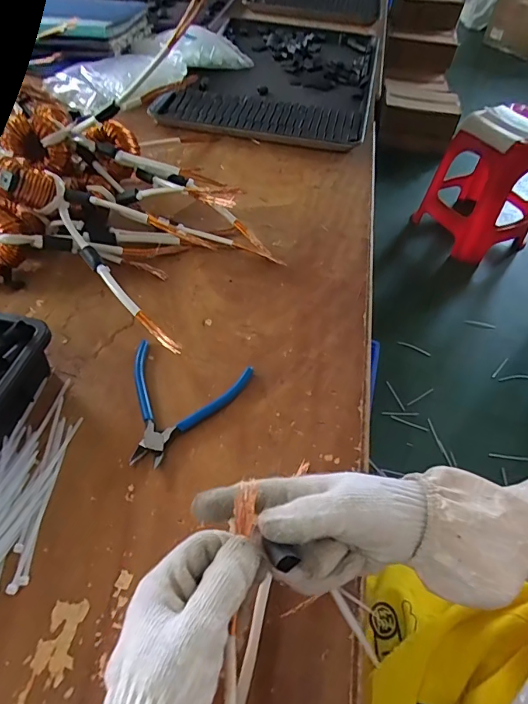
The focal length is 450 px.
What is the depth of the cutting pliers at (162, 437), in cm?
45.2
